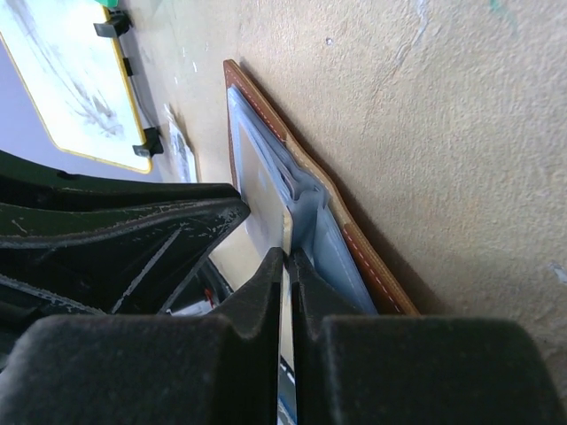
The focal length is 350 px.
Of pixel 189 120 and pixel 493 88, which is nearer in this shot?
pixel 493 88

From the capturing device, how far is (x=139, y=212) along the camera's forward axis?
152mm

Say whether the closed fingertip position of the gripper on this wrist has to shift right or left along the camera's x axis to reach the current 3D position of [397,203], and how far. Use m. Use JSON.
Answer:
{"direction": "right", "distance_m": 0.031}

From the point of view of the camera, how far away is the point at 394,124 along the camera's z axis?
0.087 metres

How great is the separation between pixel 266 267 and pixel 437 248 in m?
0.054

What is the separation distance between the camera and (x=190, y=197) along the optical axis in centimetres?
17.4

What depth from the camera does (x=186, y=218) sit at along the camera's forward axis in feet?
0.533

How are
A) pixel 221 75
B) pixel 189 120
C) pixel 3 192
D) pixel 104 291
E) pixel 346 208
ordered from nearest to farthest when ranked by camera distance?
pixel 346 208
pixel 3 192
pixel 104 291
pixel 221 75
pixel 189 120

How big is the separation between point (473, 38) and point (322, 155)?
6.5 centimetres

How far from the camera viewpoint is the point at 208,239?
0.584 feet

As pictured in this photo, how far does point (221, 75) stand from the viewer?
0.612ft

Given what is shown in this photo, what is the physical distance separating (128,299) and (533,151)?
168 millimetres

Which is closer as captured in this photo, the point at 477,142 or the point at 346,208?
the point at 477,142

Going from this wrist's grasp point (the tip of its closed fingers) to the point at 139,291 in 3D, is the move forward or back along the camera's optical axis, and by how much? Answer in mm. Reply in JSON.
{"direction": "forward", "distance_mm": 21}

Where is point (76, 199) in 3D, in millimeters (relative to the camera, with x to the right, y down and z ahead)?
(-93, -8, 150)

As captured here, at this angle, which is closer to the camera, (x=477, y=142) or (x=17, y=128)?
(x=477, y=142)

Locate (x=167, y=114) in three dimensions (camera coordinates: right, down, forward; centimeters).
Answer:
(-12.2, -10.3, 34.6)

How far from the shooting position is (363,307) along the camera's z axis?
104 mm

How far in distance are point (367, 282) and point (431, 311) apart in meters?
0.020

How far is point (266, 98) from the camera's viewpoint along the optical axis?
0.482 feet

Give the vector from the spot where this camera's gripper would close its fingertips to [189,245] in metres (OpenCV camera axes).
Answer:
(-0.049, -0.002, 0.024)

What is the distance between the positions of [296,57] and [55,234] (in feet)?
0.350

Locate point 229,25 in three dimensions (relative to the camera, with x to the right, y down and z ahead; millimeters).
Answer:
(-27, -86, 155)

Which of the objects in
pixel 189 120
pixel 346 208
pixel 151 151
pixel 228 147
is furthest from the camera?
pixel 151 151

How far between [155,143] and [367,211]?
0.422 meters

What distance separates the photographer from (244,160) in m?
0.162

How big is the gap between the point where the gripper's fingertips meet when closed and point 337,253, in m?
0.043
